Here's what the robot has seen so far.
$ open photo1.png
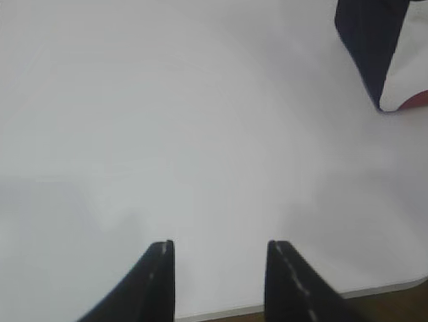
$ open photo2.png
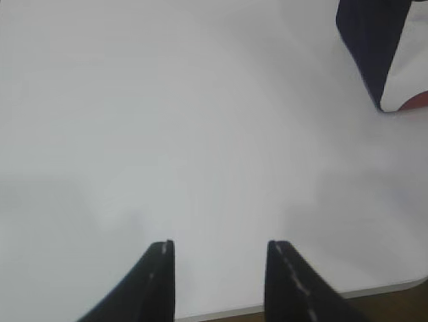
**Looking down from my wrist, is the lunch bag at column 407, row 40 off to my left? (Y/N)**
N

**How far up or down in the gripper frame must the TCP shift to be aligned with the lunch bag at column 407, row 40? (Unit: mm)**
Up: 45 mm

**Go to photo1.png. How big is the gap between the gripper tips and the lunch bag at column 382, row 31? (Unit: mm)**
Approximately 315 mm

